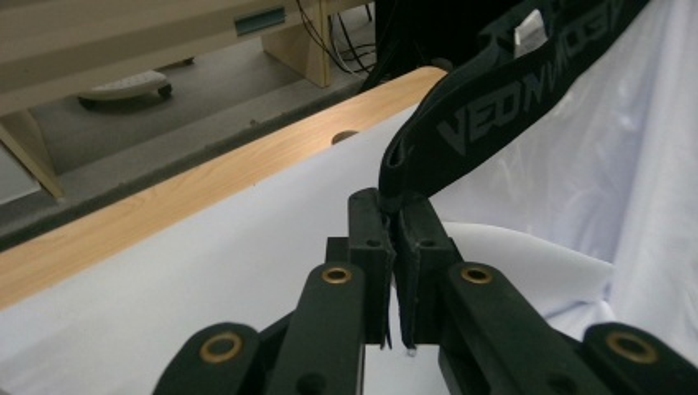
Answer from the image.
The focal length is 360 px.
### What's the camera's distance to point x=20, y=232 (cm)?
113.3 cm.

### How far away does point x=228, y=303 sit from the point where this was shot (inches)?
11.7 in.

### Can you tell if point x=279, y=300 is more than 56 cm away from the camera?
No.

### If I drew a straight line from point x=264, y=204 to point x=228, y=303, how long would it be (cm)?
11.2 cm.

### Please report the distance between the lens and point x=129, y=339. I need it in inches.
10.9 in.

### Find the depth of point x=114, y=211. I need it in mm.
398 mm.

